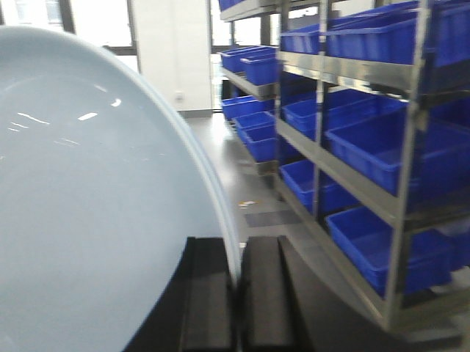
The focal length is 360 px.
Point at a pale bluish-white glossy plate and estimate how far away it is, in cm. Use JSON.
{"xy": [108, 180], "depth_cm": 14.7}
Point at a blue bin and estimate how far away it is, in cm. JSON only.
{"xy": [261, 69], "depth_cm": 247.8}
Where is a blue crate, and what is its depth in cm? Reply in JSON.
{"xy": [363, 236], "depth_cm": 178.9}
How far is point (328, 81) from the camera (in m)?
1.566
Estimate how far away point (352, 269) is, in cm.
154.1
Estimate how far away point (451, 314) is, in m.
1.365
